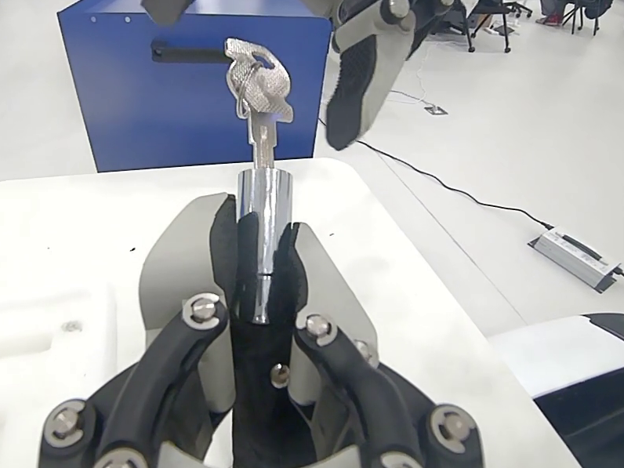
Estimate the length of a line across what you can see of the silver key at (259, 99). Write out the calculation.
Physical span ≈ 2.0 cm
Endpoints: (237, 106), (289, 90)
Apparent span = √((289 − 237)² + (106 − 90)²) = 54 px
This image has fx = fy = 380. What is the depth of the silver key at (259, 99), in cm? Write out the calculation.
Depth = focal length × physical span / apparent span = 380 × 2.0 / 54 = 14.1 cm
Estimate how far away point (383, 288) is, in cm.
42.9
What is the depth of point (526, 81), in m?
3.136
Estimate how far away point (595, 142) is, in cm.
228.3
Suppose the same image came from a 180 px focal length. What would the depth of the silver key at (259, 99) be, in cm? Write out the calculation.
Depth = focal length × physical span / apparent span = 180 × 2.0 / 54 = 6.7 cm
